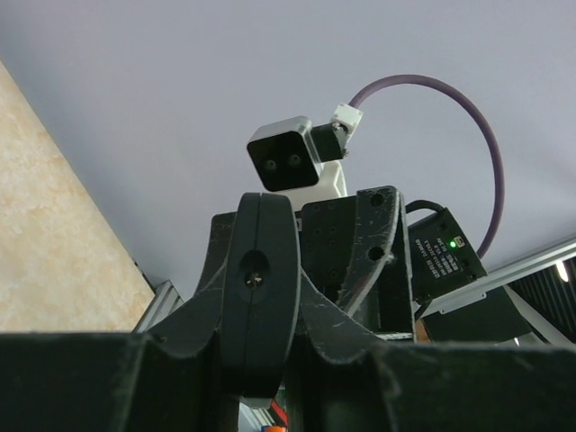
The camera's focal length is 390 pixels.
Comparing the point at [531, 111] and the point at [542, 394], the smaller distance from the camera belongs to the point at [542, 394].
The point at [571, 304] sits 329.4 centimetres from the camera.
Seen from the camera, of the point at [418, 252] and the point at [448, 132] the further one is the point at [448, 132].
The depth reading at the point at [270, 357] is 6.6 centimetres.
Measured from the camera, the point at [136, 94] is 72.6 centimetres away.
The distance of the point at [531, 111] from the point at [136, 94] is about 74.8 centimetres.
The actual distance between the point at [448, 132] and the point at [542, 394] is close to 80.7 centimetres.
